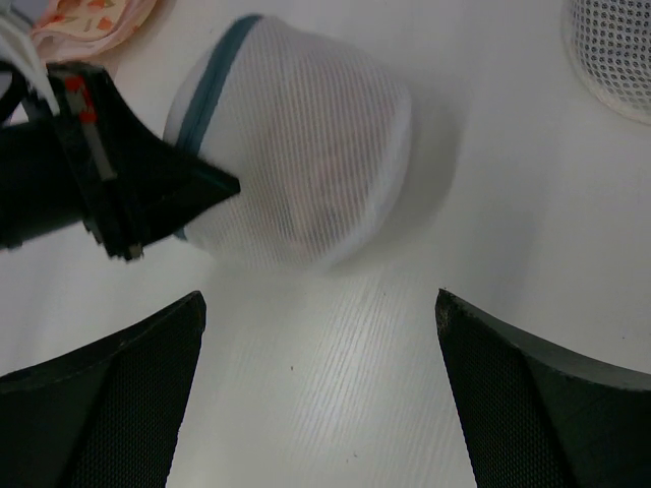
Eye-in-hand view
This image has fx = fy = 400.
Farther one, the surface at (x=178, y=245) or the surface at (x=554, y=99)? The surface at (x=178, y=245).
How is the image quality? Dim and somewhat blurry
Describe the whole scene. Two dark gripper fingers reach in from the bottom over a pale, smooth surface. Beyond them is a white textured item with a teal band, with a black mechanical device with red details next to it on the left. A pinkish-orange patterned item is partly visible at the top left, and a white mesh-like item at the top right.
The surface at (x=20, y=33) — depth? 17.3 cm.
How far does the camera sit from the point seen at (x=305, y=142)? 25.8 cm.
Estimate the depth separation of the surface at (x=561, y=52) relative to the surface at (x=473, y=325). 16.7 cm.
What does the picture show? A gripper's view of a pale tabletop with a white, textured, soft-looking item that has a teal edge, and a black mechanical device beside it.
